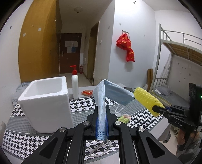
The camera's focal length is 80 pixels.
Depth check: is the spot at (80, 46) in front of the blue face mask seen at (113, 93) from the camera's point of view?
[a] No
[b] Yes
[a]
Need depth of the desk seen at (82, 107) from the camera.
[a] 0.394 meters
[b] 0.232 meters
[a]
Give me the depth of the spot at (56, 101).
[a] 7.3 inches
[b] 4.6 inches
[a]
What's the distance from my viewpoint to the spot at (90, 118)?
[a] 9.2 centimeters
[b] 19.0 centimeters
[a]
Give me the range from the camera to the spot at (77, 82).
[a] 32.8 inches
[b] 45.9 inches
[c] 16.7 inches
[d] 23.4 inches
[c]
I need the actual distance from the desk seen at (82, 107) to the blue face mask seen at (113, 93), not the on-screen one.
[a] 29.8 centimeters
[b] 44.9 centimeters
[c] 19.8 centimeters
[a]
